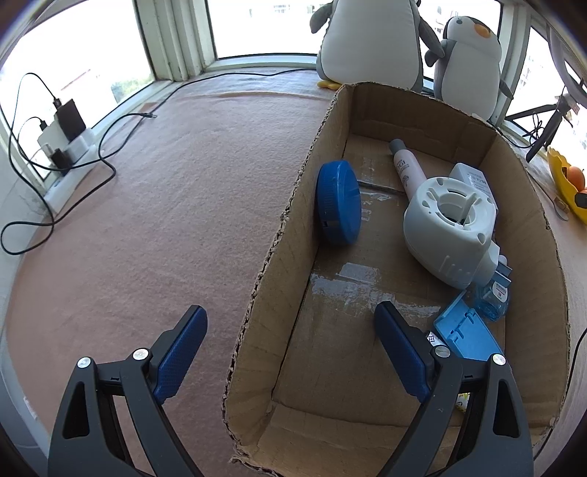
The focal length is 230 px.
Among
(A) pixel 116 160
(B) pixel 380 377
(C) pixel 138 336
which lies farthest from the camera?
(A) pixel 116 160

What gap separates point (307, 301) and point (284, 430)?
0.244ft

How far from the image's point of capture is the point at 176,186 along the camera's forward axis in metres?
0.19

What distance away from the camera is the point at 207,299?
0.13 meters

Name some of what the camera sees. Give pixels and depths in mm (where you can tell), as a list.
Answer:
- cardboard box (279,235): 81 mm
- white tube (405,165): 153 mm
- small blue bottle (493,297)
- blue round lid (338,202): 109 mm
- power strip (70,147)
- white adapter (473,176): 139 mm

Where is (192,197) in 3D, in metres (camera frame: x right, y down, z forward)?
(-0.083, -0.040, 0.180)

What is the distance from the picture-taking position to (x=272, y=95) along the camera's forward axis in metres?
0.28

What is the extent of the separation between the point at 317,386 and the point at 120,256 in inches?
6.97

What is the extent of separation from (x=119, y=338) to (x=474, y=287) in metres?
0.24

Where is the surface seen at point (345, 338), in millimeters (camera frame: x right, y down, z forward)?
(31, 51, 113)

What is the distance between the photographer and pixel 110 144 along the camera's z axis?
10.41 inches

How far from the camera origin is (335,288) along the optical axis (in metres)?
0.13

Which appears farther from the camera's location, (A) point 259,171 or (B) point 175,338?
(A) point 259,171

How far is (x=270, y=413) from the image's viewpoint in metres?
0.09

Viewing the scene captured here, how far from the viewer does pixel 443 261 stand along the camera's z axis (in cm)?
10.0

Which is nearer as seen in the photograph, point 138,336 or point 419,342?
point 419,342

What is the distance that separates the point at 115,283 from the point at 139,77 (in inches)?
19.74

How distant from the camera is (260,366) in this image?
0.08 metres
